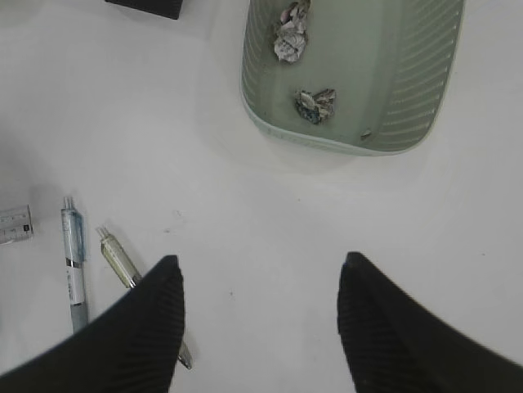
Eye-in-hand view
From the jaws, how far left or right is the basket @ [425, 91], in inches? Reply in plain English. Relative to the jaws, the side-to-side position of the basket @ [425, 91] is 5.4 inches right.
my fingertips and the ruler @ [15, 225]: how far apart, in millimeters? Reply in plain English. The gap from the gripper tips to the ruler @ [15, 225] is around 328 millimeters.
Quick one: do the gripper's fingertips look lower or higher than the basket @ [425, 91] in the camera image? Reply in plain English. In the camera image, the gripper's fingertips appear lower than the basket @ [425, 91].
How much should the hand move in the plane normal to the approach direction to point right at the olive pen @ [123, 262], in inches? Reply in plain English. The sideways and vertical offset from the gripper's axis to the olive pen @ [123, 262] is 4.6 inches left and 5.6 inches down.
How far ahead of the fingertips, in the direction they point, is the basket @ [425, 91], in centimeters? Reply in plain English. To be level with the basket @ [425, 91], the gripper must still advance 22.3 centimeters.
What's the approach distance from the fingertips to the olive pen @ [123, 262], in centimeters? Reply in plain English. The approach depth from the fingertips to the olive pen @ [123, 262] is about 20.1 centimeters.
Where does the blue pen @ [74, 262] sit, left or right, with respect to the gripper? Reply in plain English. To bring the tool in line with the blue pen @ [74, 262], nudge it left.
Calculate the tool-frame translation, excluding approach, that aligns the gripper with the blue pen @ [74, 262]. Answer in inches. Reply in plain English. In the gripper's frame, pointing the fingers straight at the blue pen @ [74, 262] calls for a shift of 6.3 inches left and 5.5 inches down.
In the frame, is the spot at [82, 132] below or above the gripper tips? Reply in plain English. In the frame, the spot at [82, 132] is above the gripper tips.
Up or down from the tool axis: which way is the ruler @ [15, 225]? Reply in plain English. For pointing at the ruler @ [15, 225], the required vertical shift in the gripper's frame is down.
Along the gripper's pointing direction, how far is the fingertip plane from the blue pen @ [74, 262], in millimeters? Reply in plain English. Along the tool axis, the blue pen @ [74, 262] sits beyond the tool tip by 199 millimeters.
